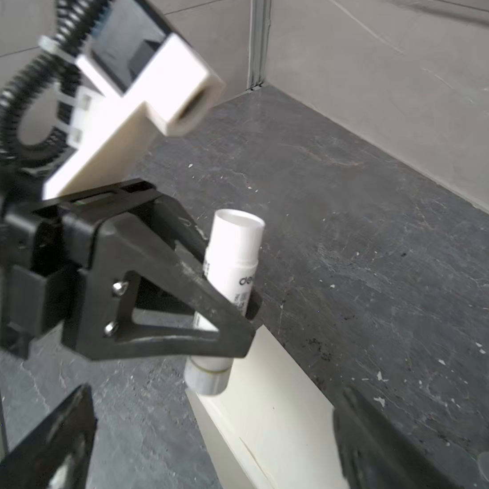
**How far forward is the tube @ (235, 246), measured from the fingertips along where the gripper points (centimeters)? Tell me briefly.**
About 5.3cm, forward only.

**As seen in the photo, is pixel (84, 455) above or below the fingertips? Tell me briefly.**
In the photo, pixel (84, 455) is below the fingertips.

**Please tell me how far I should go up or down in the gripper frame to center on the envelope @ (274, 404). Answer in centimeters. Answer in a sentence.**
It's 21.8cm down in the gripper's frame.

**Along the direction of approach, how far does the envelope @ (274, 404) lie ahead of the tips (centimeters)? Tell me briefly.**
14.6cm from the fingertips.

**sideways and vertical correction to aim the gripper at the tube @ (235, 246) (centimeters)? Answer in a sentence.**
1.0cm right and 2.1cm up should do it.

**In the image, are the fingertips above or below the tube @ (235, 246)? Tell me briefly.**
In the image, the fingertips are below the tube @ (235, 246).

